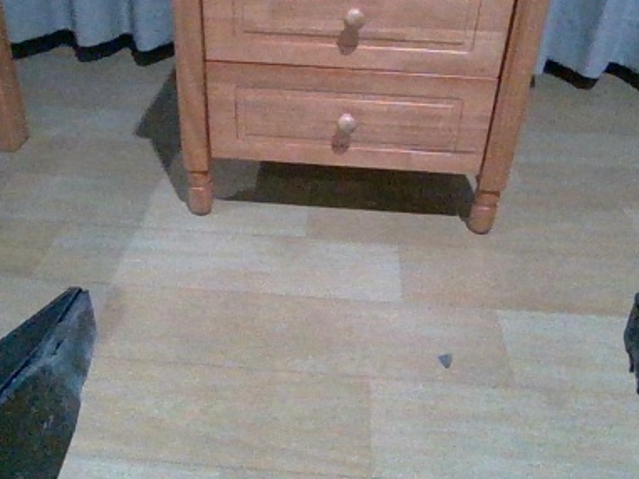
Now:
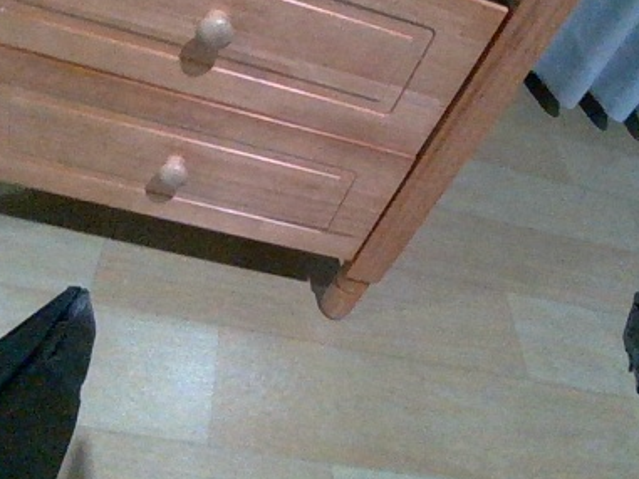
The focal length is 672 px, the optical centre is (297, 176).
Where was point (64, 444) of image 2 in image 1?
on the gripper
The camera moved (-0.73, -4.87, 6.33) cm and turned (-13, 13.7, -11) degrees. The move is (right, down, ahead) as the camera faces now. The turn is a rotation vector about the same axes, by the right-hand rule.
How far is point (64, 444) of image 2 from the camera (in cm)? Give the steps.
Match in image 1: it moves with the camera, so can't triangulate
Depth by eye ≈ 9.2 cm
